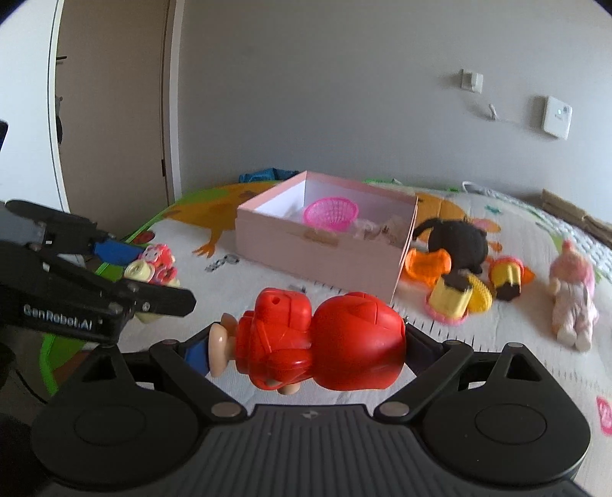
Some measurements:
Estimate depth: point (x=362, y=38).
87.2 centimeters
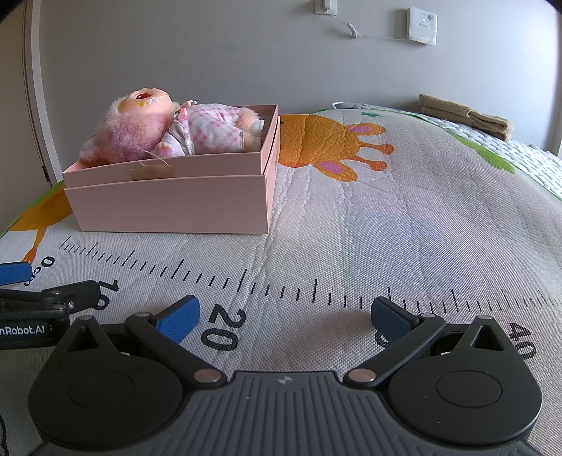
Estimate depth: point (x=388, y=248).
19.4 centimeters
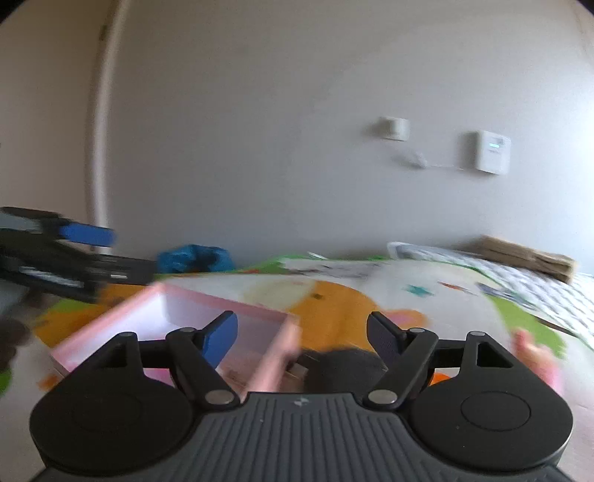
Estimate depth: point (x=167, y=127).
101.6 centimeters
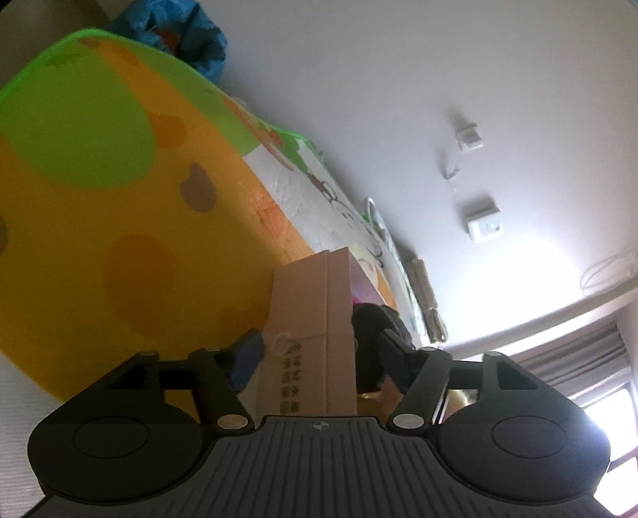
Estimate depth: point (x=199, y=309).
14.5 centimeters
